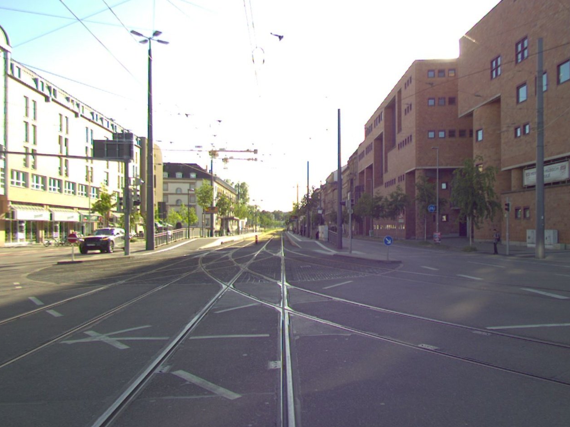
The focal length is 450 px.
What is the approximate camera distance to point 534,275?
11.6 meters

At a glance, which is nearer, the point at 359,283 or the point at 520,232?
the point at 359,283

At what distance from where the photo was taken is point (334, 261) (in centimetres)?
1742

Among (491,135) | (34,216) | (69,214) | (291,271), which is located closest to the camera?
(291,271)

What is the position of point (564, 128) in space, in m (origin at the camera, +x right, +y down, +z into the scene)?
(19.63, -5.80, 29.88)

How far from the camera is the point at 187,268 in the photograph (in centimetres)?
1461

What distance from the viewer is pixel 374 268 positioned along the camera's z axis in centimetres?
1443

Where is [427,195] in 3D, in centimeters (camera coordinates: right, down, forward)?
(1348, -164, 4133)

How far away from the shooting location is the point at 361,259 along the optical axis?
60.6ft

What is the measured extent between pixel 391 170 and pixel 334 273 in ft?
182

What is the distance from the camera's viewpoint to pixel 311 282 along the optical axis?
10742mm

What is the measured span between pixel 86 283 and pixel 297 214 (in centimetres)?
6093

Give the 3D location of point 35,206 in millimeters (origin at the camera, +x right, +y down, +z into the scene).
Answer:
(-28688, -737, 55606)

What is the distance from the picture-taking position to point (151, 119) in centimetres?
3203

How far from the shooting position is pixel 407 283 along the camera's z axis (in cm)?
995

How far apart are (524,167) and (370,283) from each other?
32.0m

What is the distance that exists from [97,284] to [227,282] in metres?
2.82

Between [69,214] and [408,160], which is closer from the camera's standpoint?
[408,160]

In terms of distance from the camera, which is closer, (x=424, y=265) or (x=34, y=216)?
(x=424, y=265)

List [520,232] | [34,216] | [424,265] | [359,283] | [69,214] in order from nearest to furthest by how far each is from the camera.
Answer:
[359,283] < [424,265] < [520,232] < [34,216] < [69,214]

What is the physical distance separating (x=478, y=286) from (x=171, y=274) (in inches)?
320

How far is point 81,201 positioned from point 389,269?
62.6 metres

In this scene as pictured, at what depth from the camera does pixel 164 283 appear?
428 inches
